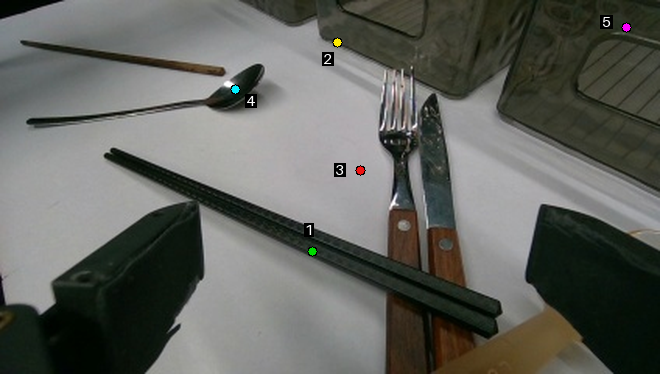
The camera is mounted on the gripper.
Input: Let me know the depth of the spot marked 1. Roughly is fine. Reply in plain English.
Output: 150 mm from the camera.
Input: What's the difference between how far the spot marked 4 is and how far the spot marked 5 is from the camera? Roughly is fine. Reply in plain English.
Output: I'd say 99 mm.
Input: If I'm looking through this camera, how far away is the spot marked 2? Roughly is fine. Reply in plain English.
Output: Roughly 284 mm.
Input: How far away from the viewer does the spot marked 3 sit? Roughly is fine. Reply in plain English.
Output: Its depth is about 190 mm.
